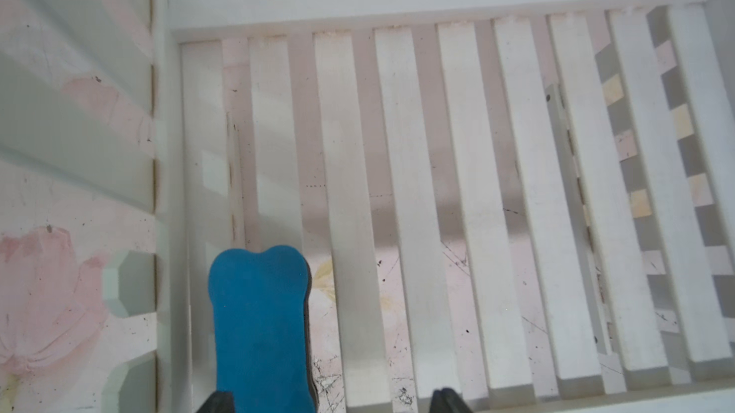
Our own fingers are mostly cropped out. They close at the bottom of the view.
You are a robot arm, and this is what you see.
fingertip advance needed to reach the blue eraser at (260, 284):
4.1 cm
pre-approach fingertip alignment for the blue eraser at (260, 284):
Left: 2.7 cm and up: 1.0 cm
